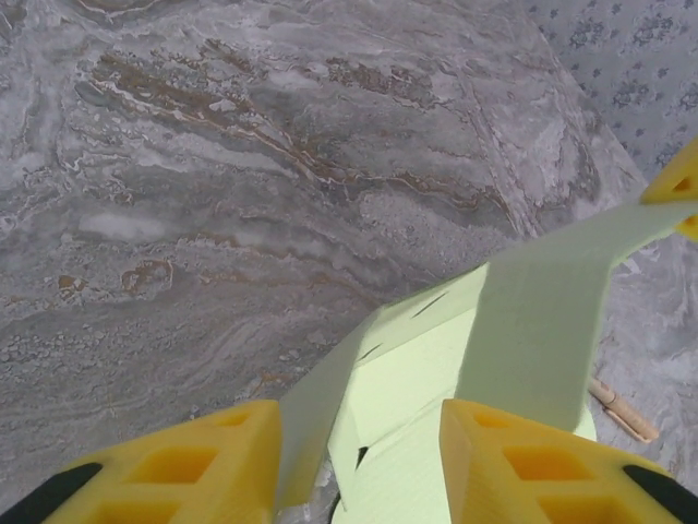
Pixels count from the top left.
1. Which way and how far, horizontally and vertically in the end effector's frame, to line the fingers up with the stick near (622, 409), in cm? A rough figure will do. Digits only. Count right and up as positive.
21, -18
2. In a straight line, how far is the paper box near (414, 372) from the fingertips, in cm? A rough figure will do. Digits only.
15
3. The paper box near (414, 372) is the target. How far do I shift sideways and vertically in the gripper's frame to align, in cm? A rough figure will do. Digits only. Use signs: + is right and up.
3, -9
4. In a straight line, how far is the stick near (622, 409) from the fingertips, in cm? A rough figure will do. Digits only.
33
